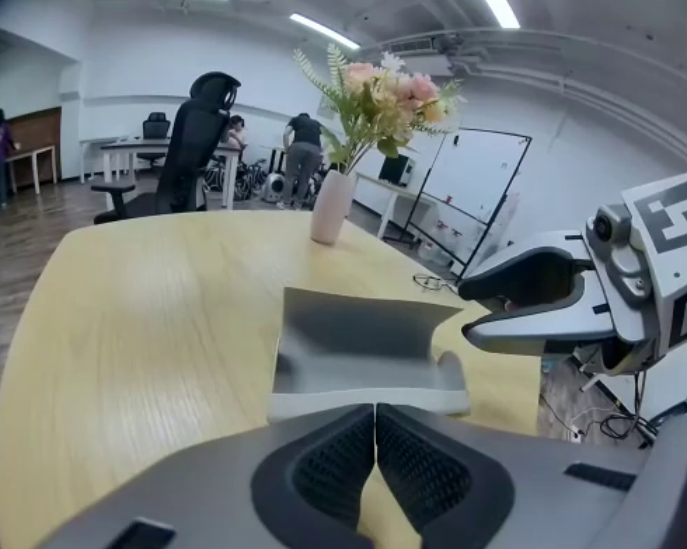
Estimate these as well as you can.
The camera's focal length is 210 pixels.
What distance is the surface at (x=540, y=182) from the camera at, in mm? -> 2098
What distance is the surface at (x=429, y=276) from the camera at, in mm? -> 415
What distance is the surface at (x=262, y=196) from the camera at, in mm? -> 3308
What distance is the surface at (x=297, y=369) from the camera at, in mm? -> 166
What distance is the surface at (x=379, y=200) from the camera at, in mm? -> 4203
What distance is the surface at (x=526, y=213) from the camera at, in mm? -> 2276
